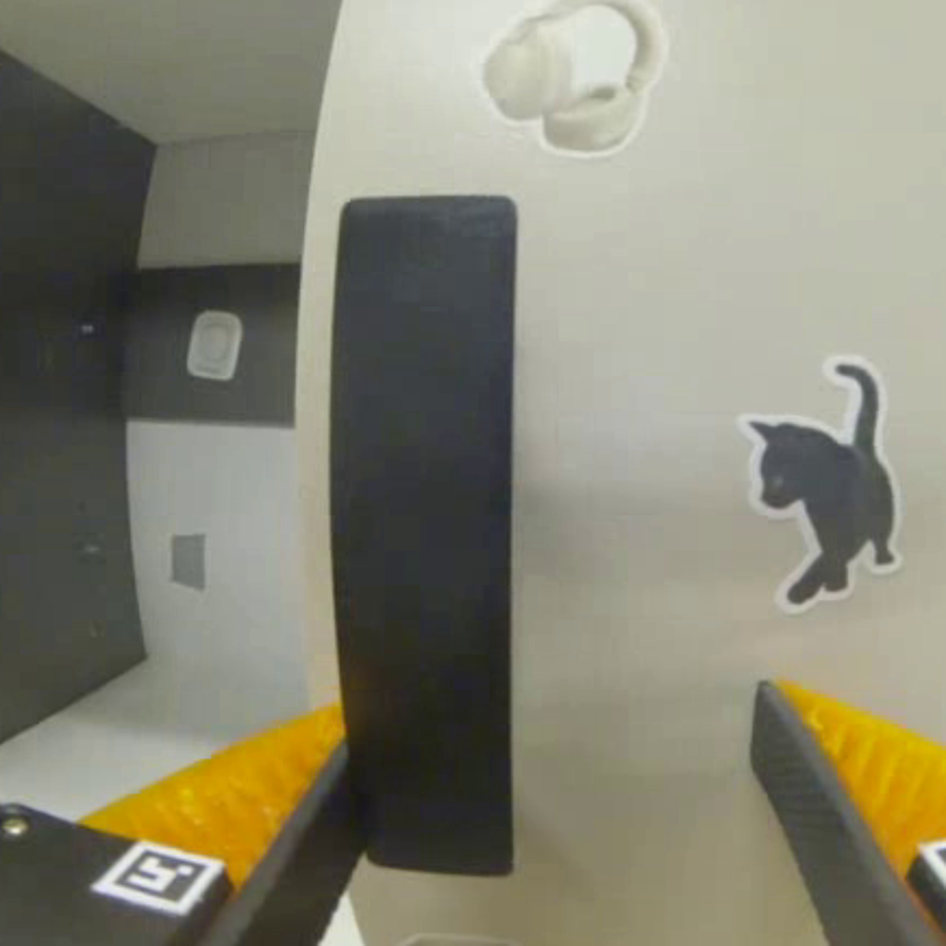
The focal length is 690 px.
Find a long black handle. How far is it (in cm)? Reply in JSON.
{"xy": [429, 249], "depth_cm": 10.5}
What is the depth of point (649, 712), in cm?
13.7
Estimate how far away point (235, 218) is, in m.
0.409
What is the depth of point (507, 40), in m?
0.135
